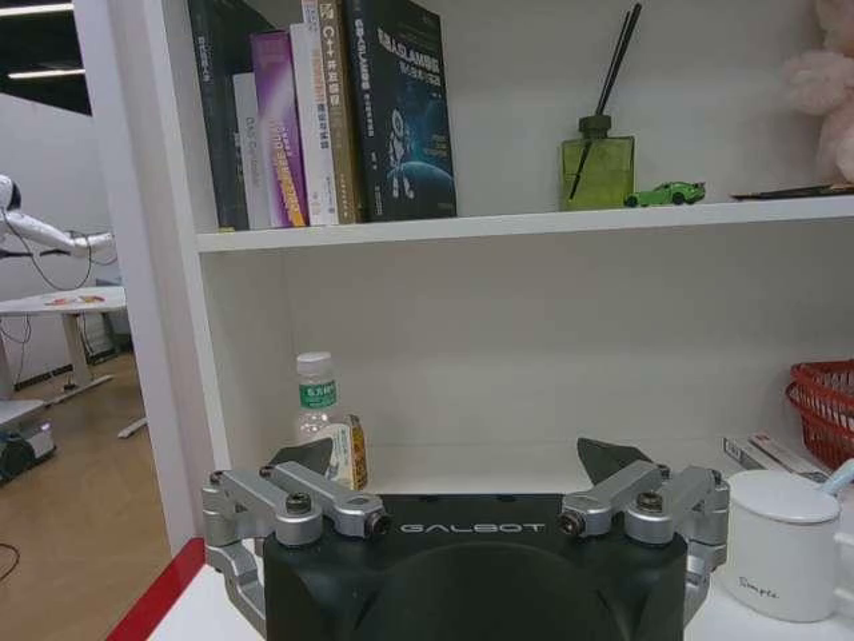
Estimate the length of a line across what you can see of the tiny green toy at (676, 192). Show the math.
True span ≈ 7.3 cm
Opposite edges: (627, 196), (705, 191)
Span in the image = √((705 - 627)² + (196 - 191)²) = 78 px
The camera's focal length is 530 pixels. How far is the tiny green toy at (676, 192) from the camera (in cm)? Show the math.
Distance from the camera = focal length × true span / span in the image = 530 × 7.3 / 78 = 49.6 cm
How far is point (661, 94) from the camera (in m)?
0.652
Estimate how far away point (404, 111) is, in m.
0.566
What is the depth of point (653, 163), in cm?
67.0
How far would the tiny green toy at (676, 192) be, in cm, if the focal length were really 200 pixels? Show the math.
Distance from the camera = focal length × true span / span in the image = 200 × 7.3 / 78 = 18.7 cm
